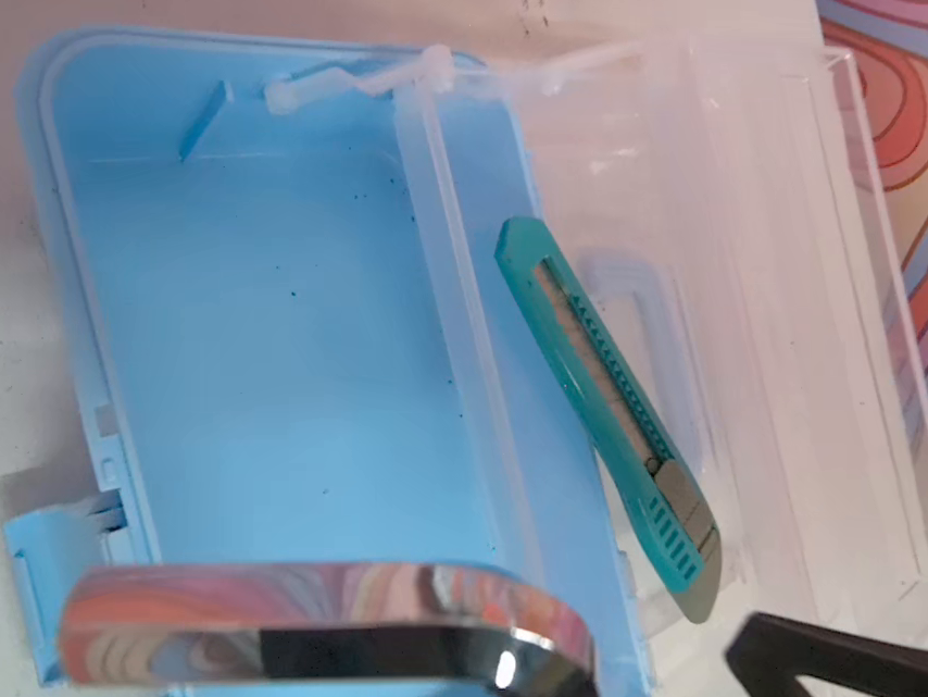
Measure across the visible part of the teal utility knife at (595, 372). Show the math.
Real size ≈ 15.5 cm
Opposite edges: (516, 217), (713, 600)
Size in the image = √((713 - 516)² + (600 - 217)²) = 431 px
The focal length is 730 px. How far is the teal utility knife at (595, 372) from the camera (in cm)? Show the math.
Depth = focal length · real size / size in the image = 730 · 15.5 / 431 = 26.3 cm
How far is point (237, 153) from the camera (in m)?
0.274
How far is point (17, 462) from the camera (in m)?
0.223
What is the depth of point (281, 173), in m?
0.285
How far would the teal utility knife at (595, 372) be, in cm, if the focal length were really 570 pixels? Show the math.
Depth = focal length · real size / size in the image = 570 · 15.5 / 431 = 20.5 cm
